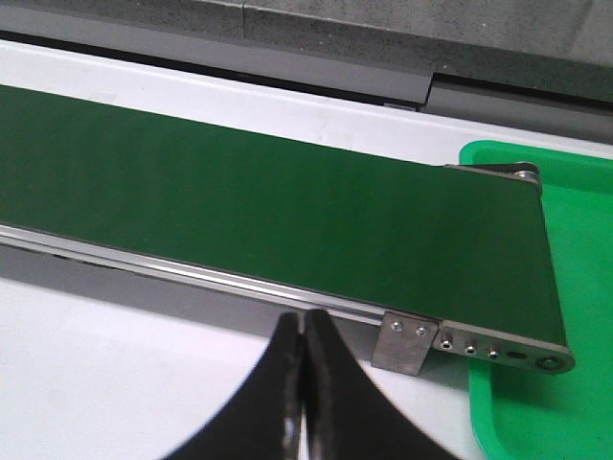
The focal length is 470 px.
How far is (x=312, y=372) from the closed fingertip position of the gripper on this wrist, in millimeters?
30

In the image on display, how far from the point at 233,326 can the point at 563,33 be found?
0.468m

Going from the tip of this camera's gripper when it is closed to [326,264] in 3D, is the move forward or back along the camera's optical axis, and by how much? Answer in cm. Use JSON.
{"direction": "forward", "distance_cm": 19.9}

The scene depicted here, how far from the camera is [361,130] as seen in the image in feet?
1.746

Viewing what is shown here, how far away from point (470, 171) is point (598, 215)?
0.545 ft

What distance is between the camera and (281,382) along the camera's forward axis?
8.1 cm

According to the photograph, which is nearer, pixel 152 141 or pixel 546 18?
pixel 152 141

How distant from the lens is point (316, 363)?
0.285 ft

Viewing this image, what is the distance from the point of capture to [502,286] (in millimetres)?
311

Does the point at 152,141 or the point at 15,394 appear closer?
the point at 15,394

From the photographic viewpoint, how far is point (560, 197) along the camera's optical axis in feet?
1.549

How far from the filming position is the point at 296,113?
54.7 centimetres

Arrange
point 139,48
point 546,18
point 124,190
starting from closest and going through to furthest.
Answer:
point 124,190 → point 546,18 → point 139,48

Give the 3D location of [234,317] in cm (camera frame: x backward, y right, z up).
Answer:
(-36.1, -5.3, -7.5)

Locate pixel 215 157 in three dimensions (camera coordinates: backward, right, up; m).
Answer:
(-0.381, -0.071, 0.049)

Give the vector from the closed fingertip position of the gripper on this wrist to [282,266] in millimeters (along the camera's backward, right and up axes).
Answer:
(-195, -17, 0)

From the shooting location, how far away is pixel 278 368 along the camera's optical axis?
0.280 feet

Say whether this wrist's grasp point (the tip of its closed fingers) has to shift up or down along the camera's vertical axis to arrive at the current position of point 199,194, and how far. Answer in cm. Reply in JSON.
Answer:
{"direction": "up", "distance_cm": 5.0}

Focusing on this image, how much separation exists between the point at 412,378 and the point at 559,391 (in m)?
0.102

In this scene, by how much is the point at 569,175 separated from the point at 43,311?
48.7 centimetres

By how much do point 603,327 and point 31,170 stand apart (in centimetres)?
45.6

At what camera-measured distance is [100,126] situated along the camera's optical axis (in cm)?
39.8

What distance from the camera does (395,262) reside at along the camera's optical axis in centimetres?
32.0

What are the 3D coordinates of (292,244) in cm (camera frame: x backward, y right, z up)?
(-32.5, -0.7, -1.8)

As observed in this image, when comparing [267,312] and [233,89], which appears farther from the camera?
[233,89]

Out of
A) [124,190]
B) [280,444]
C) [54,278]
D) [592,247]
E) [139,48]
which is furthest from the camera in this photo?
[139,48]

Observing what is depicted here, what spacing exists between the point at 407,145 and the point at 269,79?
0.632 feet
